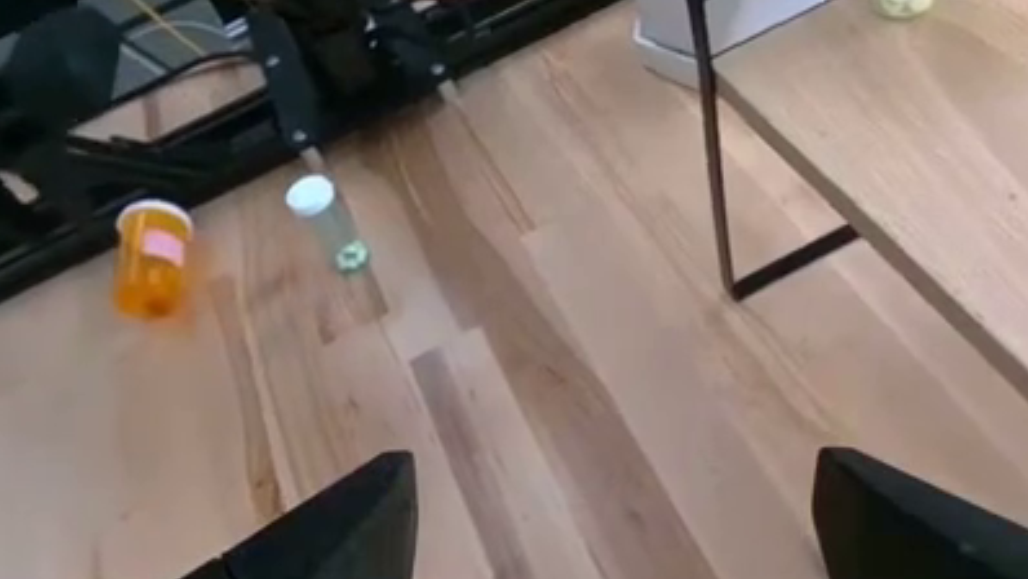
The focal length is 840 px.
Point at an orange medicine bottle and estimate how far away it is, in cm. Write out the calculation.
Location: (156, 223)
Edge pixels: (150, 319), (156, 200)
Apparent size = sqrt((156 - 150)^2 + (319 - 200)^2) = 119 px
Real size ≈ 7.5 cm
Distance from the camera = focal length * real size / apparent size = 840 * 7.5 / 119 = 52.9 cm
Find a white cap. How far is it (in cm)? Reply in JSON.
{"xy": [311, 195], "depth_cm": 47.5}
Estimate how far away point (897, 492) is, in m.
0.089
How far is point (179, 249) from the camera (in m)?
0.533
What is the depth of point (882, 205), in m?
0.262
